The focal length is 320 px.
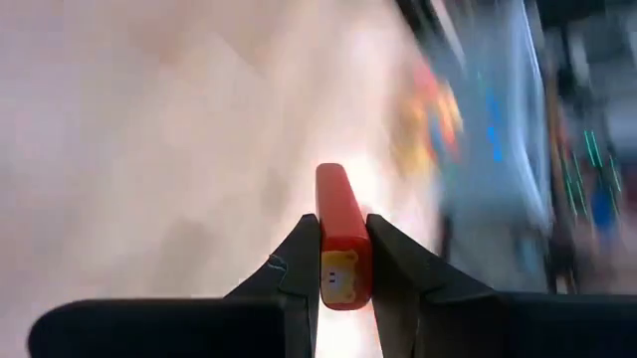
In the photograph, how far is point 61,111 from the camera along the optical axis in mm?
160

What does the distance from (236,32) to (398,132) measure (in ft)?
0.89

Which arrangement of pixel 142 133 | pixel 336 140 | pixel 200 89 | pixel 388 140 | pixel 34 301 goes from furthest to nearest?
pixel 388 140, pixel 336 140, pixel 200 89, pixel 142 133, pixel 34 301

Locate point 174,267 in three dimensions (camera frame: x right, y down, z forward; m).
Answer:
(-0.088, 0.056, 0.198)

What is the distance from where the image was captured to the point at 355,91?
0.38 m

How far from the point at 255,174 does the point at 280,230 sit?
5.1 cm

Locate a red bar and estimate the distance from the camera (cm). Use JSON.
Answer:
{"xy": [338, 234], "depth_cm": 8.7}

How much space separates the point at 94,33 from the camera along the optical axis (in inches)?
6.85

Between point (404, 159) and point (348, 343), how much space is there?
25.2 cm

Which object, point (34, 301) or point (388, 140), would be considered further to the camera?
point (388, 140)

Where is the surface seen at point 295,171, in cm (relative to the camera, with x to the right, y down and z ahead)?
(-2.0, -0.4, 28.7)

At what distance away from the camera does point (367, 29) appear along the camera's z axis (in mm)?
409

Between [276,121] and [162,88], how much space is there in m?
0.10

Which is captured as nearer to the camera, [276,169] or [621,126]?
[276,169]

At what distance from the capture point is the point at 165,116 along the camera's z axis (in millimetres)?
201

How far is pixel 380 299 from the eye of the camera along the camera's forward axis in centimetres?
8.4

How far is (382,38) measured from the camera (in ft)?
1.44

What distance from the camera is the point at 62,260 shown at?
156mm
